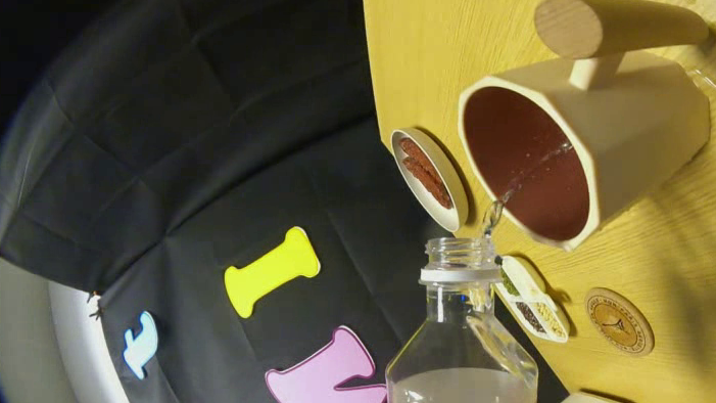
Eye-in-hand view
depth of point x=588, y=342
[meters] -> 0.308
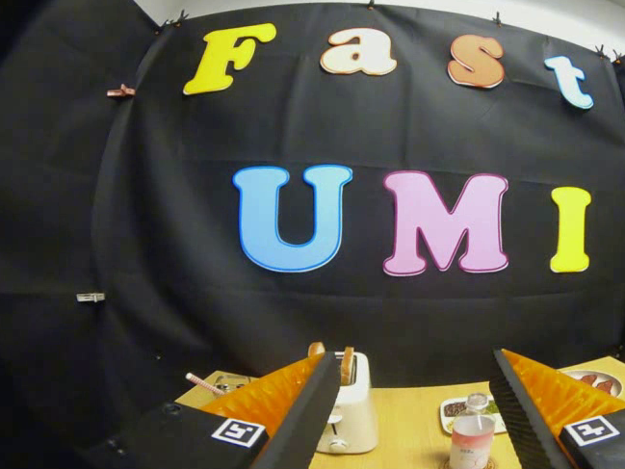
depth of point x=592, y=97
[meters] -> 0.731
